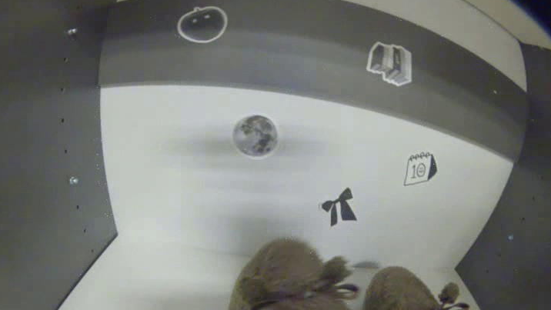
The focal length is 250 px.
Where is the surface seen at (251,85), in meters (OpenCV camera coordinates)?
(-0.018, -0.065, 0.194)

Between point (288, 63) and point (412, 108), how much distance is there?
11.9cm

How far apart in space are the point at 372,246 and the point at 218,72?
26.2 cm

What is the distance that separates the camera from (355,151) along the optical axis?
0.710 ft

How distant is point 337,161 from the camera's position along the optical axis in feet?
0.718

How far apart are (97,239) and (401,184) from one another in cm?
32.9

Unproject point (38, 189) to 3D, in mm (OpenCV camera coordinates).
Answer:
(-174, 18, 118)

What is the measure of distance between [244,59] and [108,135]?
150mm

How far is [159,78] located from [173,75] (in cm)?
1.3

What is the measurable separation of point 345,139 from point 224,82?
0.378ft

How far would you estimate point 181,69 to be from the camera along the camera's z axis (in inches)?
7.30

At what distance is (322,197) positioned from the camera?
0.231 metres

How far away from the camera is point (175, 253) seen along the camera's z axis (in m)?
0.241

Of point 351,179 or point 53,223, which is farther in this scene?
point 351,179

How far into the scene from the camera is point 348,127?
208mm

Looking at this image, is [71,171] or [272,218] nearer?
[71,171]

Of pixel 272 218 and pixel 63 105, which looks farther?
pixel 272 218

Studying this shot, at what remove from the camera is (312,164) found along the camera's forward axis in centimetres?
21.9

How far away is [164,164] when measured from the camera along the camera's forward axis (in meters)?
0.214

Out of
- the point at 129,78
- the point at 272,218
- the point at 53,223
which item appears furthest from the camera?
the point at 272,218

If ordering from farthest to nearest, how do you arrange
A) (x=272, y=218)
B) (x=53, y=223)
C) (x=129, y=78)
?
(x=272, y=218) → (x=129, y=78) → (x=53, y=223)

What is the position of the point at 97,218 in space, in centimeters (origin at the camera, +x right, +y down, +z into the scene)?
(-18.6, 6.8, 19.9)

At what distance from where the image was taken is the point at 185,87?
0.627 ft
